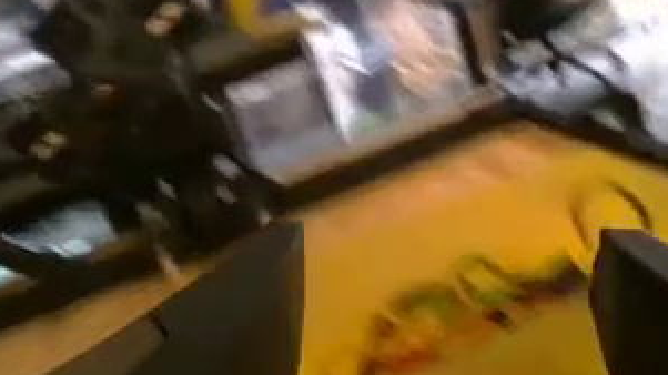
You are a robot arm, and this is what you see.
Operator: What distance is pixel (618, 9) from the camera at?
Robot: I'd estimate 3.70 m.
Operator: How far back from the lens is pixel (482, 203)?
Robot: Approximately 0.51 m.
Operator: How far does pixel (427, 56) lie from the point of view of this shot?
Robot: The camera is 3.73 m from pixel (427, 56).
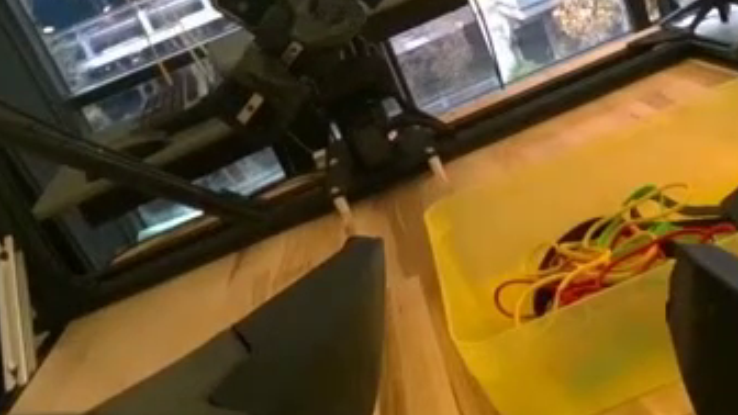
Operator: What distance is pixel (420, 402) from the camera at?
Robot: I'd estimate 0.41 m.
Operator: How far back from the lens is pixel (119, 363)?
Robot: Approximately 0.64 m.
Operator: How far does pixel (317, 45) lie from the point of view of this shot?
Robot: The camera is 0.57 m from pixel (317, 45).
